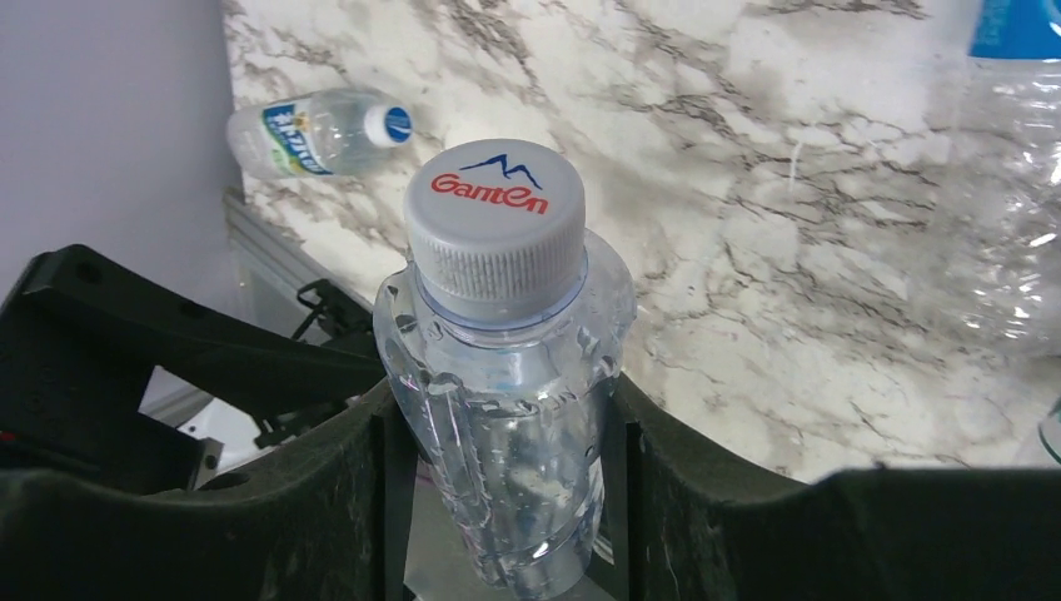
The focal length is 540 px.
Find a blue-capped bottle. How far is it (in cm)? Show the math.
Position in the image: (322, 134)
Edge pixels: (317, 92), (321, 176)
Apparent span = √((321 − 317)² + (176 − 92)²) = 84 px
True span ≈ 6.1 cm
Depth = focal length × true span ÷ apparent span = 540 × 6.1 ÷ 84 = 39.2 cm
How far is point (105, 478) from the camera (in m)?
0.180
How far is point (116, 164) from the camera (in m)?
0.560
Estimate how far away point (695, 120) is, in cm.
29.4
